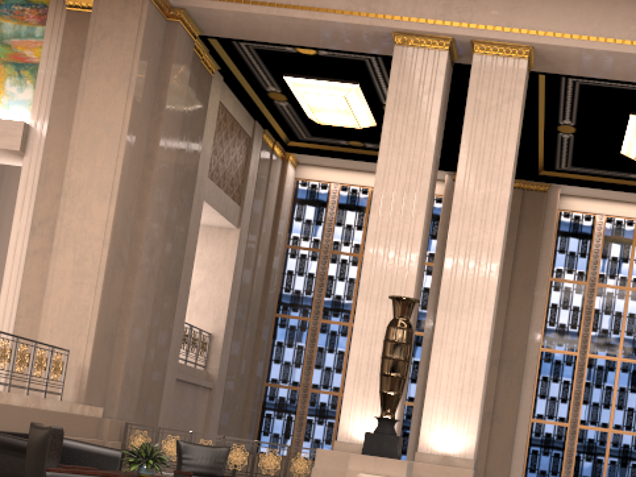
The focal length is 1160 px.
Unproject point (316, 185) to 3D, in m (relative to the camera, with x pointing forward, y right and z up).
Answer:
(22.76, -0.01, 1.00)

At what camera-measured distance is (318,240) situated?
22.5 metres

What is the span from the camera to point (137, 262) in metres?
15.3

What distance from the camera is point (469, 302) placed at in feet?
47.1

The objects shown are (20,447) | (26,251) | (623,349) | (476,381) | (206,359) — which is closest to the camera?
(20,447)

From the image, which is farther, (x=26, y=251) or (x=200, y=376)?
(x=200, y=376)

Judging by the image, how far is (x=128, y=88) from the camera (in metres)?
15.0

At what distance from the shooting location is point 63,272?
14.7 meters

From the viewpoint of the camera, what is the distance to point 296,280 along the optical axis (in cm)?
2245

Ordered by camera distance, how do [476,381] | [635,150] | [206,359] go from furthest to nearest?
[206,359], [635,150], [476,381]

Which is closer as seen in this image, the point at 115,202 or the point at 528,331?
the point at 115,202

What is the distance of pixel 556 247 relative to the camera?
852 inches

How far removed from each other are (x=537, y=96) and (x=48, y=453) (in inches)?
379

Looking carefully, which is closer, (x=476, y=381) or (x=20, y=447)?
(x=20, y=447)

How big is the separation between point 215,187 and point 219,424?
4.19 metres

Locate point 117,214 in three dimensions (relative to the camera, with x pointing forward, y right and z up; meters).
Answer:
(14.82, -2.44, 0.27)

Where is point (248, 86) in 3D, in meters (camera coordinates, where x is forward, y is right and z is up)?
(19.09, -1.07, 2.38)

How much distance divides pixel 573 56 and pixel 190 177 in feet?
19.0

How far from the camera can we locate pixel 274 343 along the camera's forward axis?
22286 millimetres

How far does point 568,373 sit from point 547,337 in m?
0.78

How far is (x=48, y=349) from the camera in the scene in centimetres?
1365

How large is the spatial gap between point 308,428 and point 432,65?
29.6 ft

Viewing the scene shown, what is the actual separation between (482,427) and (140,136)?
8726 mm
